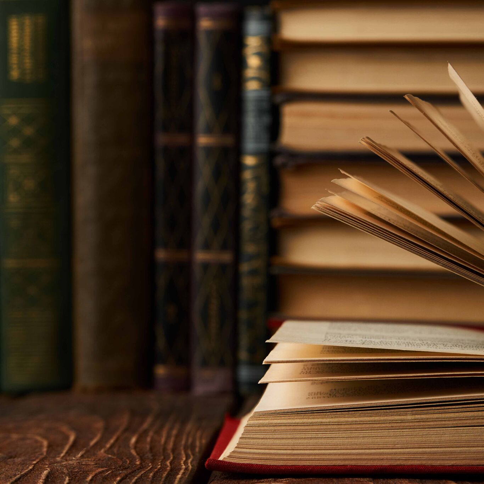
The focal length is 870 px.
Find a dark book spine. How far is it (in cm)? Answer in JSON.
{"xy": [215, 197], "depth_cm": 46.1}
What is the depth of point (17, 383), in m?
0.460
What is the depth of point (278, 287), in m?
0.460
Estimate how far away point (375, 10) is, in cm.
44.7
